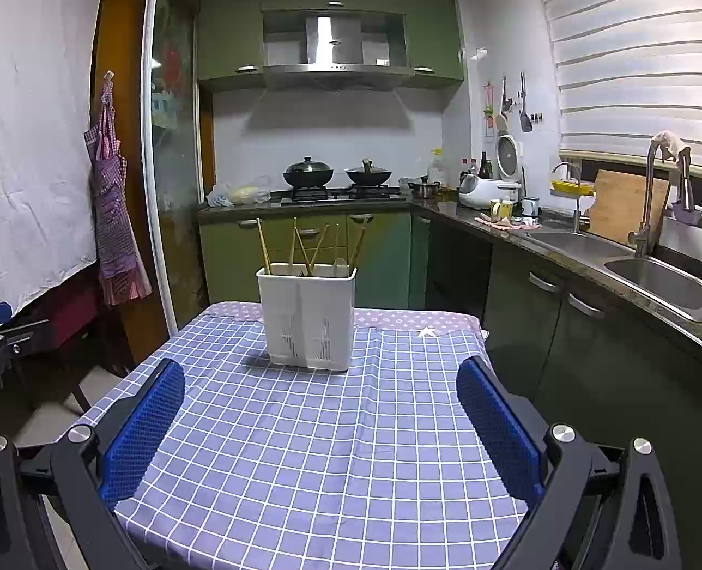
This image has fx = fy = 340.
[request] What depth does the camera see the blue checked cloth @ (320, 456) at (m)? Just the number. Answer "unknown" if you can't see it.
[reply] 0.36
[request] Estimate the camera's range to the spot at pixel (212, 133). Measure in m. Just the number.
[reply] 2.07
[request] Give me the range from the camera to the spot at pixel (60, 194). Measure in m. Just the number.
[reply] 0.89
